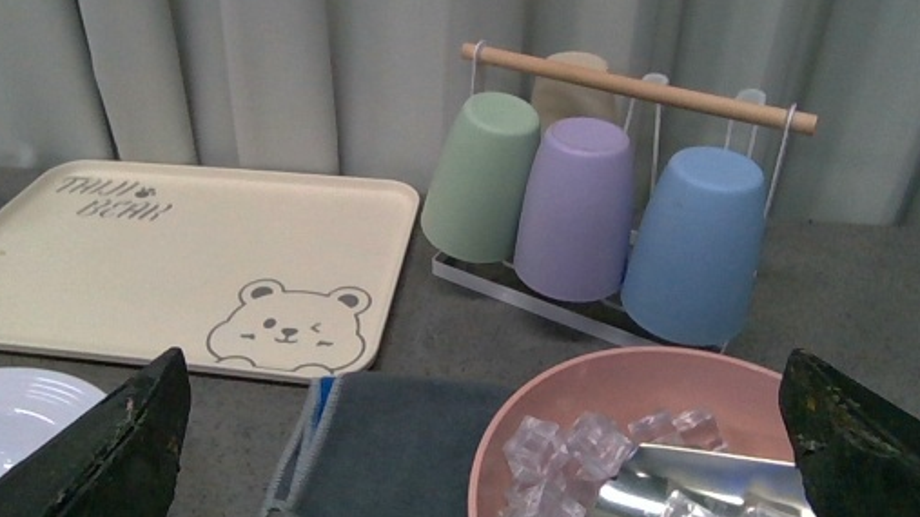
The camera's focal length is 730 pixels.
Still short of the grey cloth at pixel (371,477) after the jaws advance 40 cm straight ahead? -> No.
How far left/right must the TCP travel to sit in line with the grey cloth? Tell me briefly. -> About 3.1 cm to the left, I think.
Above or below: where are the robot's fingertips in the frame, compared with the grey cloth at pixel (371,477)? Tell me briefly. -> In the frame, the robot's fingertips are above the grey cloth at pixel (371,477).
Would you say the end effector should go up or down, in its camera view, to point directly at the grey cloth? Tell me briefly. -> Down, toward the grey cloth.
